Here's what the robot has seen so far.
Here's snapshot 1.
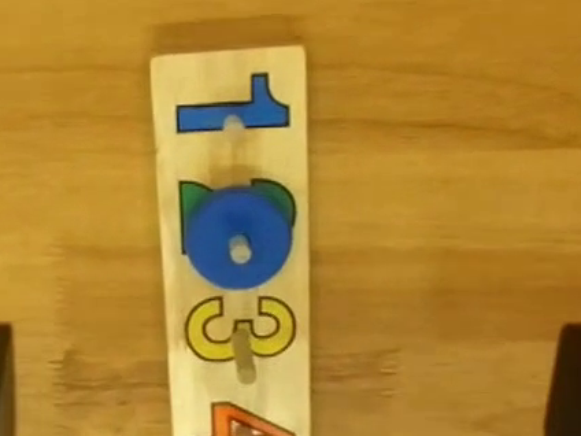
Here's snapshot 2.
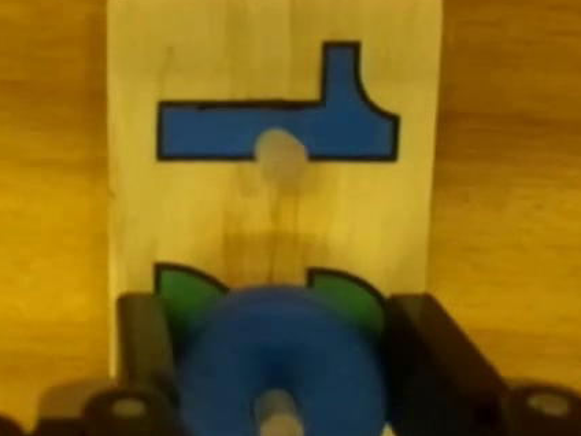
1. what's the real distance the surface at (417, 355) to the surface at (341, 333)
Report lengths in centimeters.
1.2 cm
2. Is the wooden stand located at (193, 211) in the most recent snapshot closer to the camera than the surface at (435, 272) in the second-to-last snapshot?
yes
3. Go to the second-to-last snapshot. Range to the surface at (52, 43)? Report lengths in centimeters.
34.9 cm
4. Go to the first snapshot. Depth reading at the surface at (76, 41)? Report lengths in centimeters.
35.1 cm
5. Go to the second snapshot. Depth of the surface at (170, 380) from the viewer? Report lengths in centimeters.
13.4 cm
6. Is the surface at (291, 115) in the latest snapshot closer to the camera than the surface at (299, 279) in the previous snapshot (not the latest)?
yes
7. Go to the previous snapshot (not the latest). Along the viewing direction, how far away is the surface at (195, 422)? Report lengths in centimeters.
40.0 cm
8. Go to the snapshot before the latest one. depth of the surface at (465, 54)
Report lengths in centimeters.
37.2 cm
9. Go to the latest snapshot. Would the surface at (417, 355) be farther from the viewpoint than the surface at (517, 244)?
no
